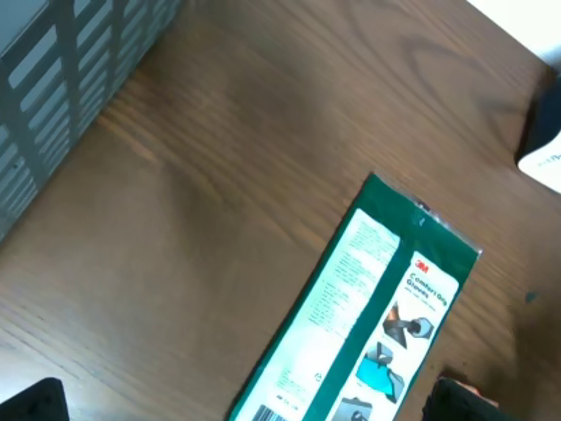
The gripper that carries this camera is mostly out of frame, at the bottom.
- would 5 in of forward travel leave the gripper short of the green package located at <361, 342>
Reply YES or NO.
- YES
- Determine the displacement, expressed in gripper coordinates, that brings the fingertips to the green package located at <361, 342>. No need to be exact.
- Right by 4 in, down by 7 in, forward by 10 in
